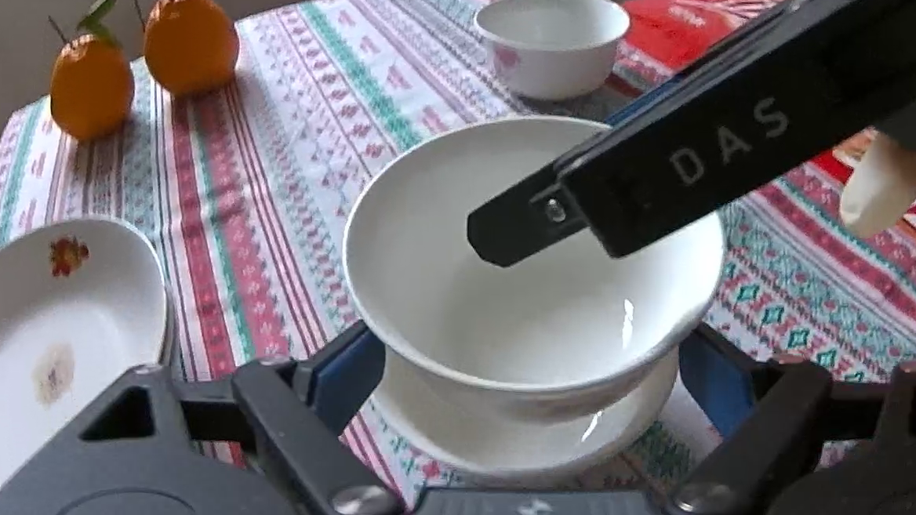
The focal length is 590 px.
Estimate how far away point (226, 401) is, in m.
0.089
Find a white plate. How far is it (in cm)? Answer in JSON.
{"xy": [67, 306], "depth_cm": 23.5}
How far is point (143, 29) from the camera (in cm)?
88.5
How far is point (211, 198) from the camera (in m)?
0.329
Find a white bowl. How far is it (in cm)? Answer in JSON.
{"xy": [550, 23], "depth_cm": 44.4}
